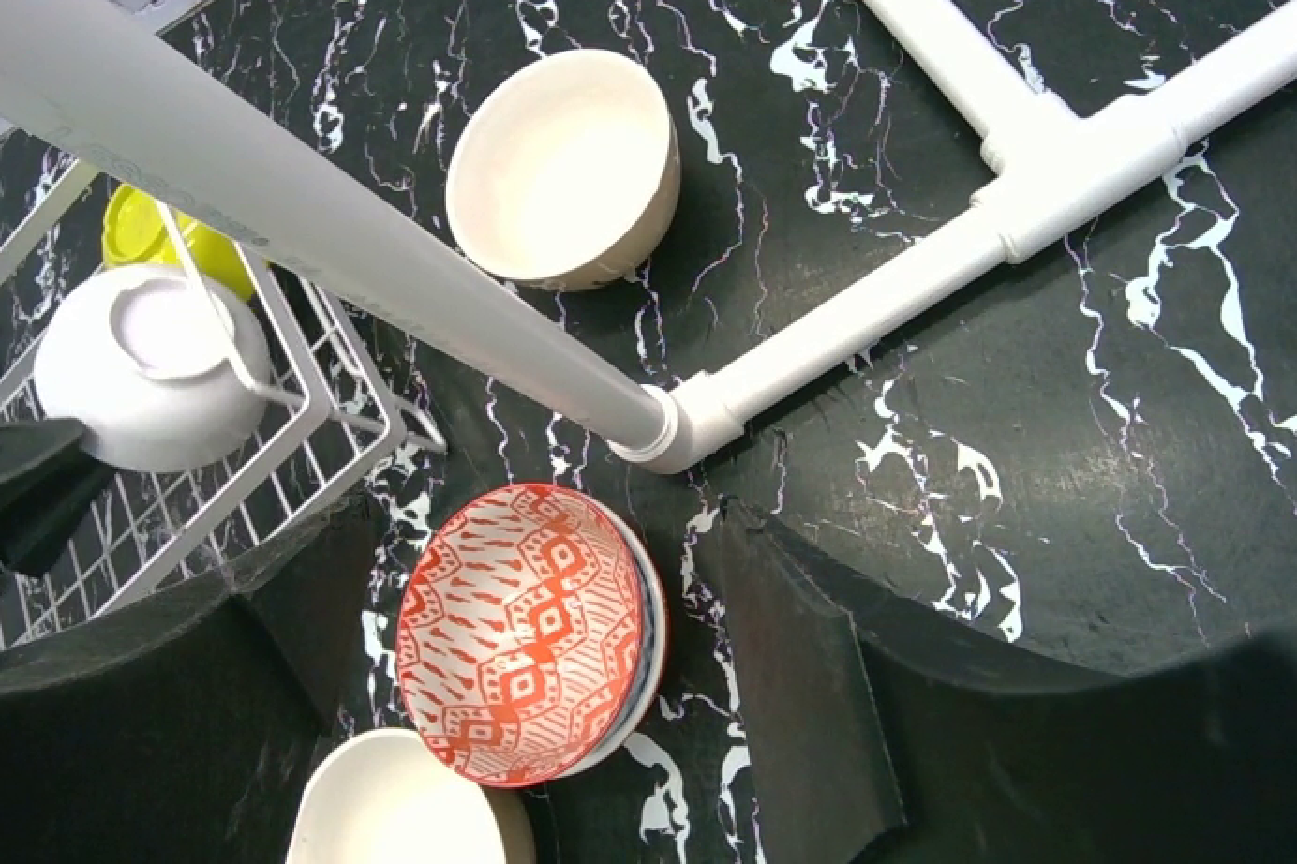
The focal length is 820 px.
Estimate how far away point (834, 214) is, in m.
0.376
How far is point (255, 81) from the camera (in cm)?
59.9
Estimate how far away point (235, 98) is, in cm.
15.0
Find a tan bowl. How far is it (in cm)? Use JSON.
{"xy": [566, 152], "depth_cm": 40.4}
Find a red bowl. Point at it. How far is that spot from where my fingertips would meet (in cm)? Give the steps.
Where the fingertips would meet: pixel (539, 519), depth ≈ 14.9 cm
Red bowl: pixel (518, 649), depth ≈ 36.8 cm
Forward = object depth − fingertip depth = 36.8 − 14.9 = 21.9 cm
Right of the fingertips ≈ -2.1 cm
Down from the fingertips ≈ 8.5 cm
Total distance = √(forward² + right² + down²) = √(21.9² + (-2.1)² + 8.5²) = 23.6 cm
